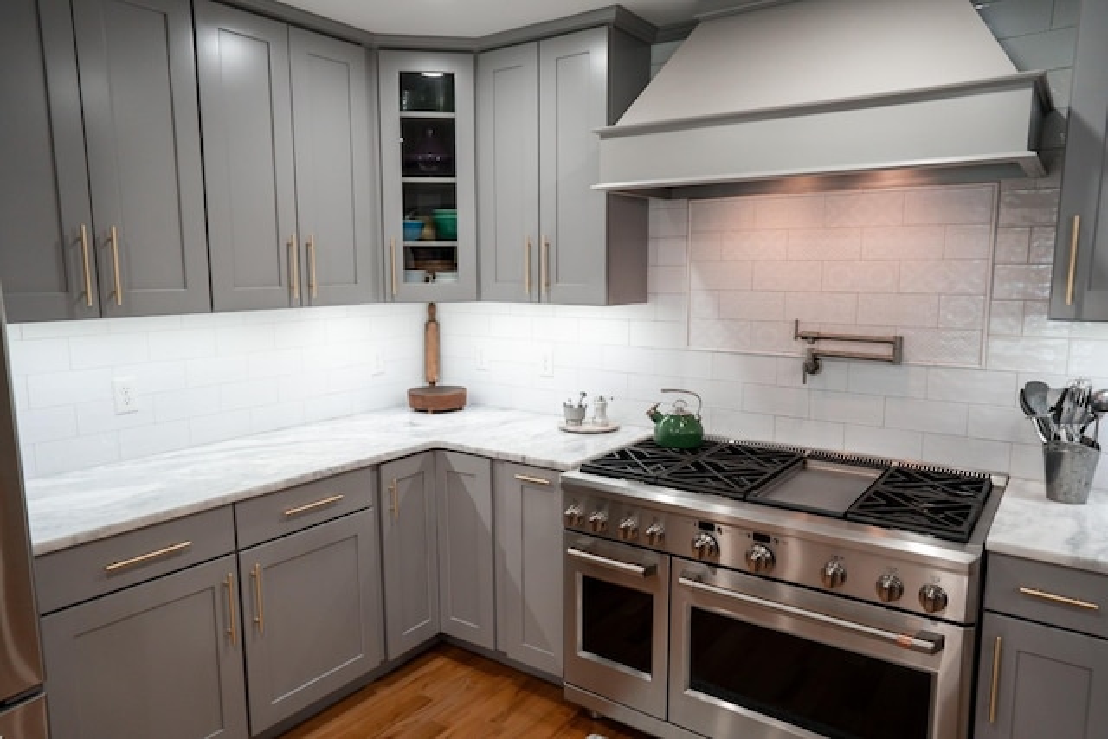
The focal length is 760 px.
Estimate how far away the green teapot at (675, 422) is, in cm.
282.6
